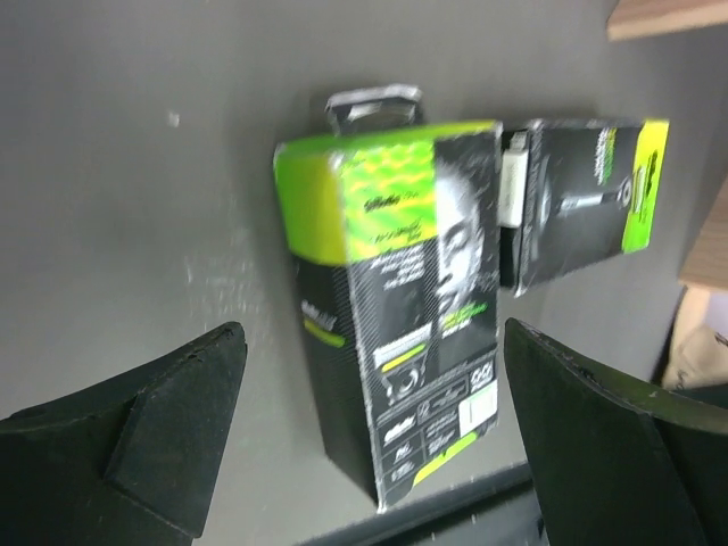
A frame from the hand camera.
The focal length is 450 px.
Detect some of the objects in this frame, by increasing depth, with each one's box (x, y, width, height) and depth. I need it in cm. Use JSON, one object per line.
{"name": "black and green box", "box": [274, 122, 226, 389], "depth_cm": 18.6}
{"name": "black and green box", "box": [499, 119, 170, 176], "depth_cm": 27.5}

